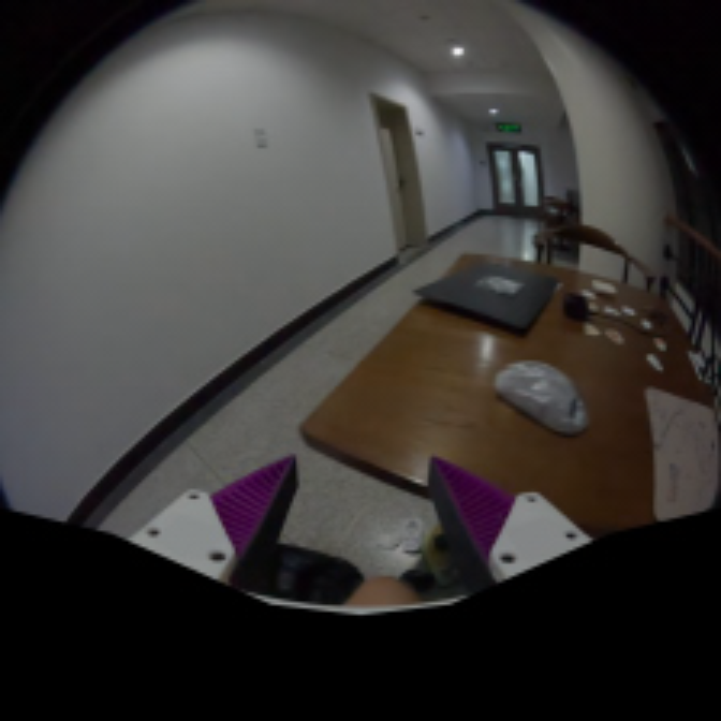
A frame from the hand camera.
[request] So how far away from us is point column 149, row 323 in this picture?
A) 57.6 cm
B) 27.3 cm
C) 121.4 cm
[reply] C
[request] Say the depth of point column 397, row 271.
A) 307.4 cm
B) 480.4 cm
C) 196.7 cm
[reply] A
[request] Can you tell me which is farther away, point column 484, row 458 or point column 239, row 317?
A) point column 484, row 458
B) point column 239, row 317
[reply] B
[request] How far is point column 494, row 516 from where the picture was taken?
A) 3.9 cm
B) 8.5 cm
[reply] B
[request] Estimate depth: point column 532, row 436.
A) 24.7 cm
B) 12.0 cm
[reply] A
